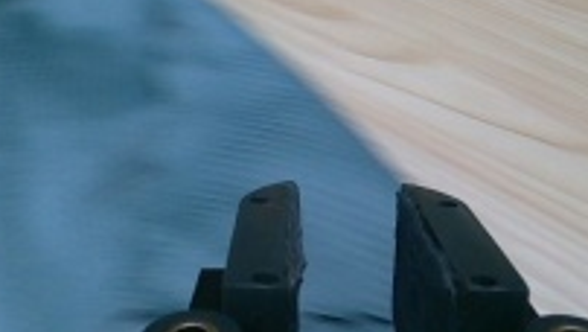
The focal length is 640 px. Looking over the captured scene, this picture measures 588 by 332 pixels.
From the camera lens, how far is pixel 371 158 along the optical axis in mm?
186

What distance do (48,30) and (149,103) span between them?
51 mm

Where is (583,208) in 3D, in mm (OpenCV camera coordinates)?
(80, 12, 175)

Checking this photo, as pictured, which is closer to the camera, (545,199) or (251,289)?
(251,289)

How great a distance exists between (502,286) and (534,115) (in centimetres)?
13.9

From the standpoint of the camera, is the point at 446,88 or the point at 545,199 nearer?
the point at 545,199

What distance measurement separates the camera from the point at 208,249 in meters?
0.166

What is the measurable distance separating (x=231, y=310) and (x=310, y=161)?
0.381 ft

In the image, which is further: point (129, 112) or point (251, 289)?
point (129, 112)

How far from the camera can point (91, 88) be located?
205mm

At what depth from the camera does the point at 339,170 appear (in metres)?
0.184

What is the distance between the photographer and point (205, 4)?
22.9 cm

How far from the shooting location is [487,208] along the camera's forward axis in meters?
0.175

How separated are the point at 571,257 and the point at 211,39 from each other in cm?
13.2

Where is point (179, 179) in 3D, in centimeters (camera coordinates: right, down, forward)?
(-3.3, 0.4, 18.1)

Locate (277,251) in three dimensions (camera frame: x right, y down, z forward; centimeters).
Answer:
(-0.2, 1.1, 8.1)

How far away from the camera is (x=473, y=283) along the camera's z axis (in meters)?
0.070

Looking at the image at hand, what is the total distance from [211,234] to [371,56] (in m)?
0.084

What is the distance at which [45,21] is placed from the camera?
0.727 feet

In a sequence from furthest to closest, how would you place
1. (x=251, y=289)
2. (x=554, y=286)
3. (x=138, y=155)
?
(x=138, y=155), (x=554, y=286), (x=251, y=289)

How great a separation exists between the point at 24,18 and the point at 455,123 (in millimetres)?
151

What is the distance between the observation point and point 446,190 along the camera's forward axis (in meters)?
0.180

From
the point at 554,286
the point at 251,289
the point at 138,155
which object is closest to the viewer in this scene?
the point at 251,289
